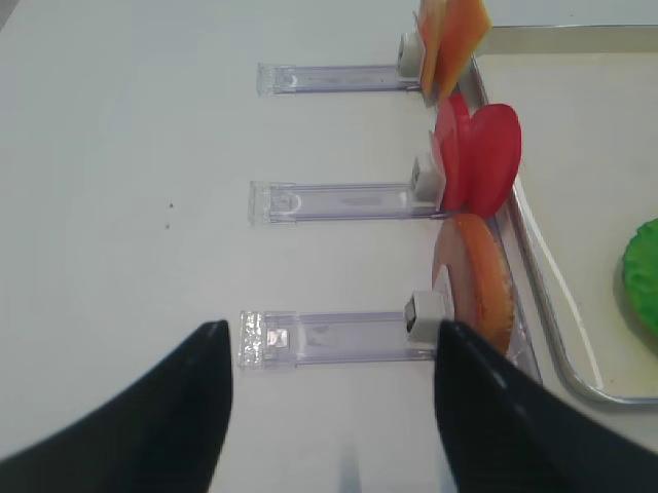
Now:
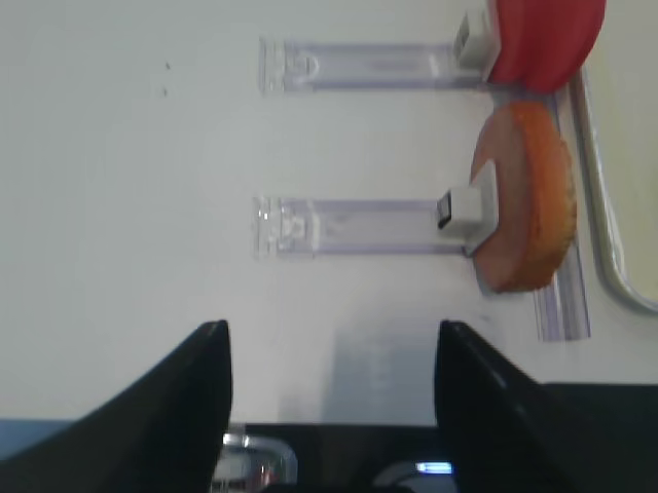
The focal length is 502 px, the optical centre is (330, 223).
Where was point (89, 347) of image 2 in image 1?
hidden
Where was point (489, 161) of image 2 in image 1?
[443, 266]
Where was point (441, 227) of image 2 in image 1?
[409, 330]
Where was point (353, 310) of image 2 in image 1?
[334, 414]
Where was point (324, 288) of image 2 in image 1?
[306, 393]
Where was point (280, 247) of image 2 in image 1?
[265, 357]
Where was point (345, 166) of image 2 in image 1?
[324, 283]
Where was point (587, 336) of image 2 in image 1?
hidden
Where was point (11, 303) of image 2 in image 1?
[7, 420]
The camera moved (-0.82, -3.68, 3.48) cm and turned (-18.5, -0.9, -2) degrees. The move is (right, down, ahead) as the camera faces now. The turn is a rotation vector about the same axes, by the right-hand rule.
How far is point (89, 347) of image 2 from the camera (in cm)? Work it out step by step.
Match in image 1: hidden, so can't triangulate
Depth ≈ 28.0 cm
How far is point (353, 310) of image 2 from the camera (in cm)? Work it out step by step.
Match in image 1: (334, 414)
Lens distortion: small
Corrected for the turn = (334, 414) rotated by (18.5, 0.9, 2) degrees = (338, 244)
Disparity in y = 244 - 310 = -66 px
Pixels from centre = 244 - 223 = 21 px
Depth = (focal length · move down - pixels from centre · move ahead) / disparity = (502 · (-3.68) - 21 · 3.48) / (-66) = (-1847.36 - 73.08) / (-66) = -1920.44 / (-66) = 29.1 cm
